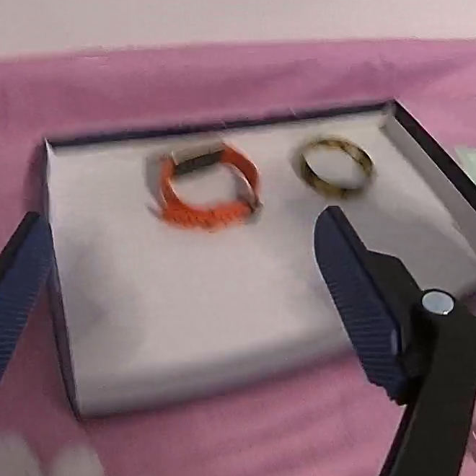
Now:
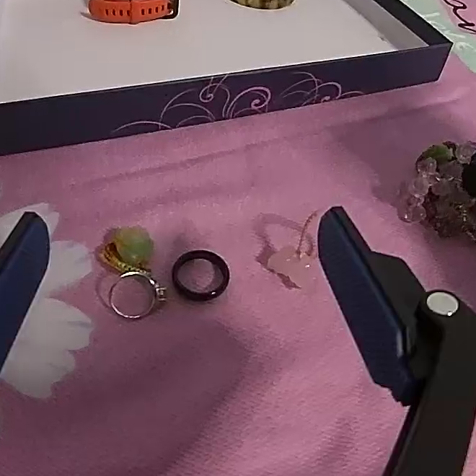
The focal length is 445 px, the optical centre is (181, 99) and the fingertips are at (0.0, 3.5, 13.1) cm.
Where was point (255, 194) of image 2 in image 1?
[350, 454]
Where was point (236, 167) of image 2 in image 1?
[332, 425]
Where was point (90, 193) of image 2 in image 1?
[196, 466]
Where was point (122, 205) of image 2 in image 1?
out of view
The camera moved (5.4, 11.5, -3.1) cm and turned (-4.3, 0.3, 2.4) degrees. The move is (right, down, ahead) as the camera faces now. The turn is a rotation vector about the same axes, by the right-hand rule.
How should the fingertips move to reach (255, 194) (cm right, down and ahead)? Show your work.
Match in image 1: (350, 454)
Lens distortion: too large to triangulate
Depth by eye ≈ 19.9 cm
Right of the camera = (x - centre x) · depth / focal length = (255 - 181) · 19.9 / 445 = 3.3 cm
Down from the camera = (y - centre y) · depth / focal length = (194 - 99) · 19.9 / 445 = 4.2 cm
From the fingertips = (right, down, depth) - fingertips = (3.3, 4.2, 19.9) - (0.0, 3.5, 13.1) = (3.3, 0.7, 6.8) cm
Is that point where the fingertips would close? no
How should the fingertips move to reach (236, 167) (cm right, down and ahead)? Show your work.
Match in image 1: (332, 425)
Lens distortion: too large to triangulate
Depth by eye ≈ 21.2 cm
Right of the camera = (x - centre x) · depth / focal length = (236 - 181) · 21.2 / 445 = 2.6 cm
Down from the camera = (y - centre y) · depth / focal length = (167 - 99) · 21.2 / 445 = 3.2 cm
From the fingertips = (right, down, depth) - fingertips = (2.6, 3.2, 21.2) - (0.0, 3.5, 13.1) = (2.6, -0.3, 8.1) cm
Is that point where the fingertips would close? no
